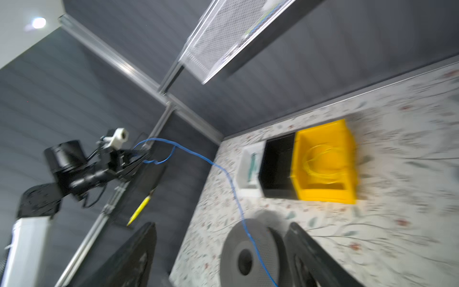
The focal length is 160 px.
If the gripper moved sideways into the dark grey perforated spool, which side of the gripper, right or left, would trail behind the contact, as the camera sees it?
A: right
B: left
B: left
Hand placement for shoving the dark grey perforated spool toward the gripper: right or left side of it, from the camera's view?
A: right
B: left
A: right
